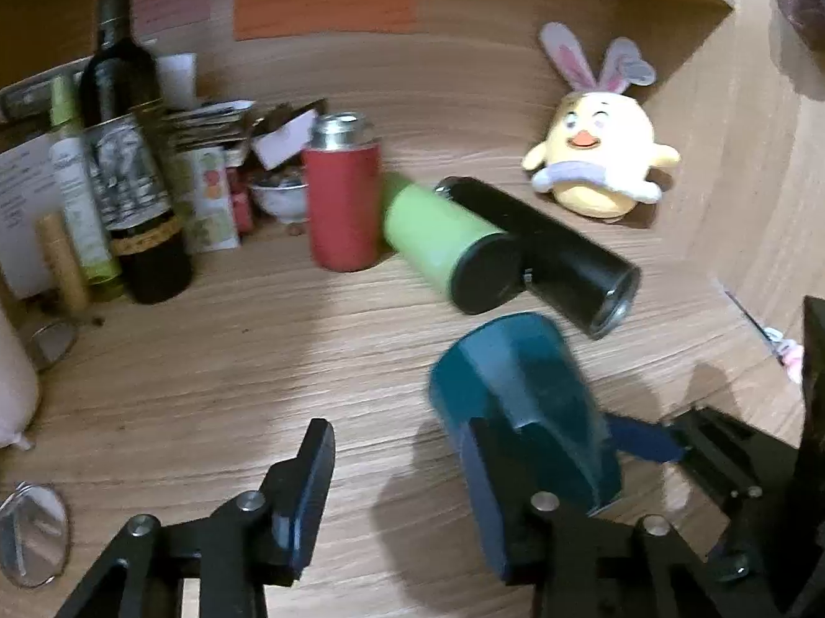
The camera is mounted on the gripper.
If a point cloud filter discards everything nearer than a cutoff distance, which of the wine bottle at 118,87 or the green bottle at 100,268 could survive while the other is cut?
the green bottle
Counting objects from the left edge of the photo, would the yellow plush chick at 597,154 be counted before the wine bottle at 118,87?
no
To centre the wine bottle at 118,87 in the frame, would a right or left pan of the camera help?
left
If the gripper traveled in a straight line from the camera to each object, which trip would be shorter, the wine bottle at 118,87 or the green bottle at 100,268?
the wine bottle
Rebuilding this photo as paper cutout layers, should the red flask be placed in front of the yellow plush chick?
yes
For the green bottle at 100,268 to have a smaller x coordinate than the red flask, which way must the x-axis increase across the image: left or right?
right
